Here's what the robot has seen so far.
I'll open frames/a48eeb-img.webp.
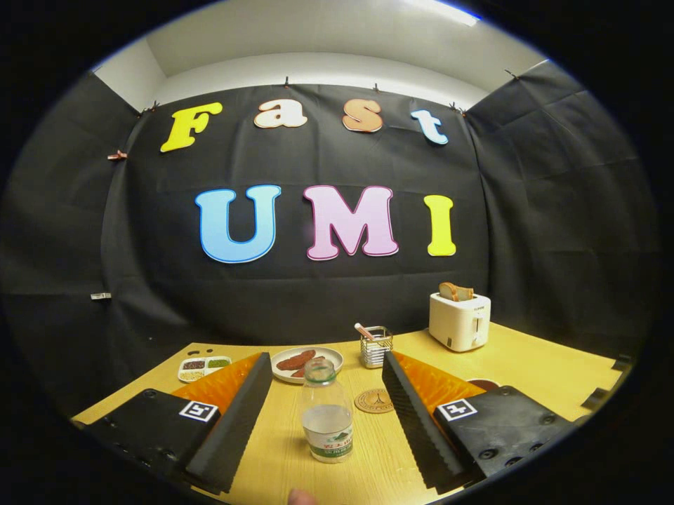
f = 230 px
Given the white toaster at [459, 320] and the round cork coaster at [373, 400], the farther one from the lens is the white toaster.
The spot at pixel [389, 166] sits 0.862 m from the camera.
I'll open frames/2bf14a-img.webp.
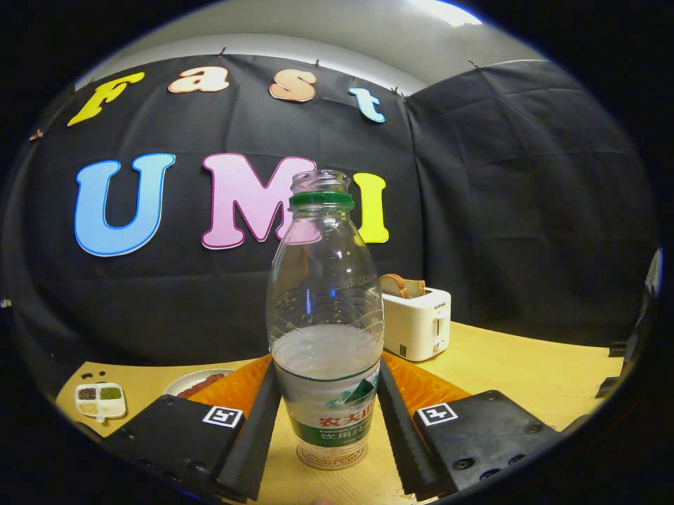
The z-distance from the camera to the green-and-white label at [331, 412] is 0.092 m.
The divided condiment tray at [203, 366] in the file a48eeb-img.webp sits 0.459 m from the camera.
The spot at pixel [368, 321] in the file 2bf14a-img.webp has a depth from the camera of 0.102 m.
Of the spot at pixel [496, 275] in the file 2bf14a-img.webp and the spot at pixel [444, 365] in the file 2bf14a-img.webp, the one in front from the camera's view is the spot at pixel [444, 365] in the file 2bf14a-img.webp.
